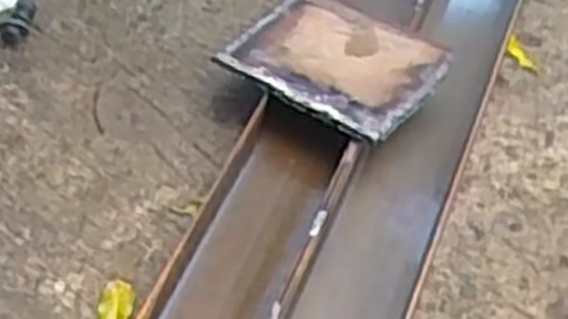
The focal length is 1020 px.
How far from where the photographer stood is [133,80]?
79.3cm

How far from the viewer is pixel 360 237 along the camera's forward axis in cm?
69.0

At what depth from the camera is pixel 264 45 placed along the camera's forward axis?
0.767 metres

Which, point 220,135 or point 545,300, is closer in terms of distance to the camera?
point 545,300

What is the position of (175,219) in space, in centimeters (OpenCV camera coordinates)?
(-7.5, 4.1, 70.3)

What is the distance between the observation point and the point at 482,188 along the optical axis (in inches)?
29.33

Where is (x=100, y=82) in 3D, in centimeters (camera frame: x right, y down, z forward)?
(-14.3, -6.0, 78.8)

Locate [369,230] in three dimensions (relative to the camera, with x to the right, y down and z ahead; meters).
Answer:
(0.057, 0.048, 0.698)

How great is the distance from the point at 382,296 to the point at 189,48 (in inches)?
10.72

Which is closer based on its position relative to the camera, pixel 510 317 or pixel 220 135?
pixel 510 317

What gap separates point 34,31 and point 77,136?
126mm

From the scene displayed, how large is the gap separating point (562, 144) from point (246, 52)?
0.244 metres

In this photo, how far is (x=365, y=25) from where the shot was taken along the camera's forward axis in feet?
2.571

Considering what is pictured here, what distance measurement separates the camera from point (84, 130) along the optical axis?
0.750 meters

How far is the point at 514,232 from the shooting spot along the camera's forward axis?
0.718 m

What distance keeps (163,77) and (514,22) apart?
298mm

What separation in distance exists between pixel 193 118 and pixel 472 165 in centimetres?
20.8

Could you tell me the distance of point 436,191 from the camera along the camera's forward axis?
2.434ft

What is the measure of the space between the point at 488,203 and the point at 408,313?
0.114m

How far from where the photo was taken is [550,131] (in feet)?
2.593
